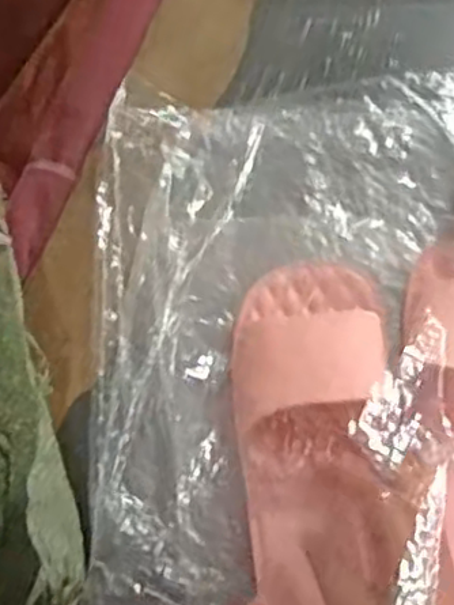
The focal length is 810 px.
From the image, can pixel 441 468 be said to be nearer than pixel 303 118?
Yes

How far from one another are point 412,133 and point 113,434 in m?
0.300

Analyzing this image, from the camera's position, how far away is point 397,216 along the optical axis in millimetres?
563

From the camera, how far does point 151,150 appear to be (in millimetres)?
579

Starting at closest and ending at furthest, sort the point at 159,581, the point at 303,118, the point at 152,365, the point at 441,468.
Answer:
the point at 441,468, the point at 159,581, the point at 152,365, the point at 303,118

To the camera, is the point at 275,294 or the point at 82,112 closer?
the point at 275,294

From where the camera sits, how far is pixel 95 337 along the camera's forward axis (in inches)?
20.93

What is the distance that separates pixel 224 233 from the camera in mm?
549

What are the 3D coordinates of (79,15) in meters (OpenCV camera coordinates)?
(-0.113, -0.219, 0.647)

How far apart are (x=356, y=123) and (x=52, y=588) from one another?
1.235ft

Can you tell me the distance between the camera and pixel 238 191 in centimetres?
56.4

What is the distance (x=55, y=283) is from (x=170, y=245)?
0.085m

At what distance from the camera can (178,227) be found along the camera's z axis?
54.7cm

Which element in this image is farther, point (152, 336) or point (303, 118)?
point (303, 118)

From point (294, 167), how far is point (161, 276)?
0.413ft

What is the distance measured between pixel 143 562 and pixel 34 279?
21.0cm

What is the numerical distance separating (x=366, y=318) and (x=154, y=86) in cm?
24.1

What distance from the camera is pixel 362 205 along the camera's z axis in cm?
56.5

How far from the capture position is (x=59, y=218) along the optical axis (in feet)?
1.887

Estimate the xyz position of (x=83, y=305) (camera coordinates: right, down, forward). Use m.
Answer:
(-0.098, 0.003, 0.557)

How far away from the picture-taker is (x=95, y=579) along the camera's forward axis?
448 mm

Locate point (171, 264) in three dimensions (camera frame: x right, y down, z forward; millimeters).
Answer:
(-36, -24, 537)

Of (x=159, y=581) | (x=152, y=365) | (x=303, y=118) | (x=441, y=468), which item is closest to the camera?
(x=441, y=468)
